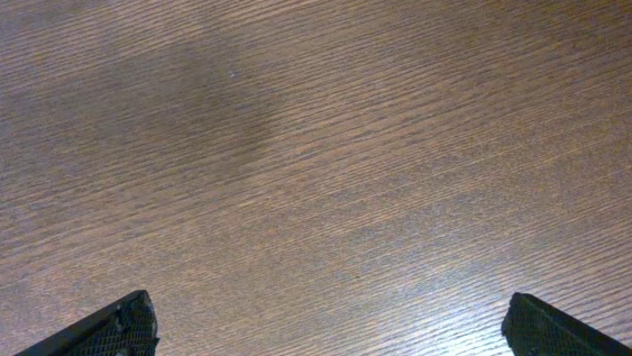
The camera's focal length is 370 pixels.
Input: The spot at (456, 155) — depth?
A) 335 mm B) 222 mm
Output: B
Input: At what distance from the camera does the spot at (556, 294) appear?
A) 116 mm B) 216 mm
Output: B
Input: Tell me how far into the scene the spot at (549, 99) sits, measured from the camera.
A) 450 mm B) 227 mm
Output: B
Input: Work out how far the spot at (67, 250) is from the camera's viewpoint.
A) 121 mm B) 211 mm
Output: B
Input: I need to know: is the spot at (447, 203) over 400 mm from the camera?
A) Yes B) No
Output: B
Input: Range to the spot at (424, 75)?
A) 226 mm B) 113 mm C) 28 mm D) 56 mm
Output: A
